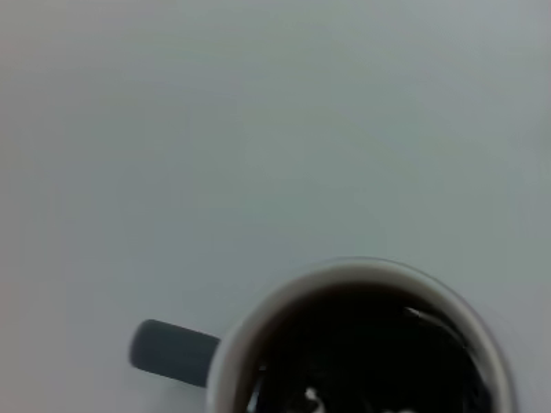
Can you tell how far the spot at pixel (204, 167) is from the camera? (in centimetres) ~34.7 cm
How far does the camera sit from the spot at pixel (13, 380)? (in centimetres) ~33.9 cm
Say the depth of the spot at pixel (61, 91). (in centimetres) ~37.1 cm
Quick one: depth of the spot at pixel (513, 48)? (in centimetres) ~33.5 cm
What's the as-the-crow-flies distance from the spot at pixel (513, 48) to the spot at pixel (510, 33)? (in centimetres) ~0.7 cm
